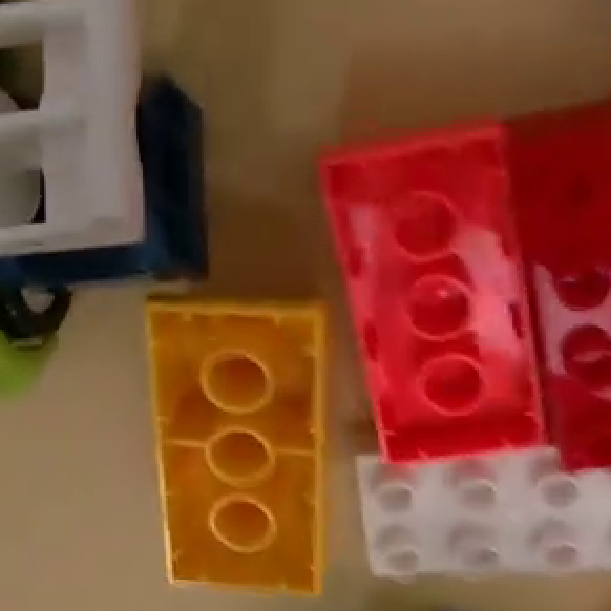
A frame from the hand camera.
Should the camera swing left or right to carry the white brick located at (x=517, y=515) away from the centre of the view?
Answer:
left
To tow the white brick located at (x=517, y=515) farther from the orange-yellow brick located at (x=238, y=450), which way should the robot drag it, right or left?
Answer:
right
